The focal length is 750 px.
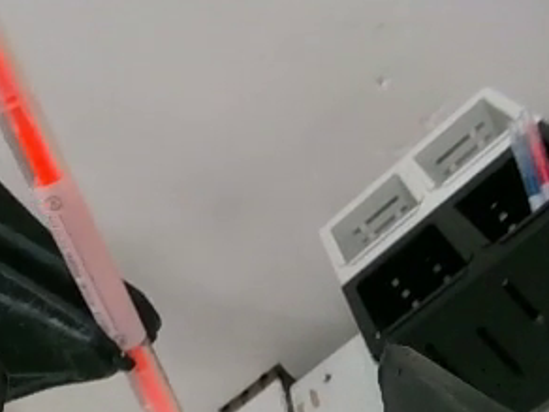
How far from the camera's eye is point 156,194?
0.74m

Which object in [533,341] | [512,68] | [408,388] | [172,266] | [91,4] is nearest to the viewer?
[408,388]

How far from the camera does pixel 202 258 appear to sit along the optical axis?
76.3cm

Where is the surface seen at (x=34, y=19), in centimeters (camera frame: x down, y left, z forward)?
(-16.9, 21.8, 67.4)

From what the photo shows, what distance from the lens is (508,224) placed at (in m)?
0.55

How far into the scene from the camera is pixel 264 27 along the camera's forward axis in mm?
690

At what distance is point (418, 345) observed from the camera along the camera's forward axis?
18.63 inches

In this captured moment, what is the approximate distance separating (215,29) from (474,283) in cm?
35.4

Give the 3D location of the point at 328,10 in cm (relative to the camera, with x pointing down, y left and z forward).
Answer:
(-17.4, -4.7, 68.9)

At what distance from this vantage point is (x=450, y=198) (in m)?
0.56

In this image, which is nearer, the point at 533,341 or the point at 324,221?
the point at 533,341

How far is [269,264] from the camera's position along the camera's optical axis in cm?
77.0

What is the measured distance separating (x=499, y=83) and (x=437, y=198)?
20.7 cm

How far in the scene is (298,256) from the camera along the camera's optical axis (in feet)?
2.52

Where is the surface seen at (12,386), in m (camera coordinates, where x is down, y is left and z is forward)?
(0.053, 0.077, 0.209)

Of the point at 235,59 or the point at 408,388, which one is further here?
the point at 235,59

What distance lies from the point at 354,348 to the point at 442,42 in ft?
0.99

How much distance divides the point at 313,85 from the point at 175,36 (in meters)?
0.14

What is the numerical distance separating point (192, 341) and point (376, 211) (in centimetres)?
26.6

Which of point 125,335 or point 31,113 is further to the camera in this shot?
point 125,335

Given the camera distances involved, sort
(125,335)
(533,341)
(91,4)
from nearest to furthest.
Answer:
(125,335) → (533,341) → (91,4)

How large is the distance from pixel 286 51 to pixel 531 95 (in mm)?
235

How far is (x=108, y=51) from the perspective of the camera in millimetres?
688
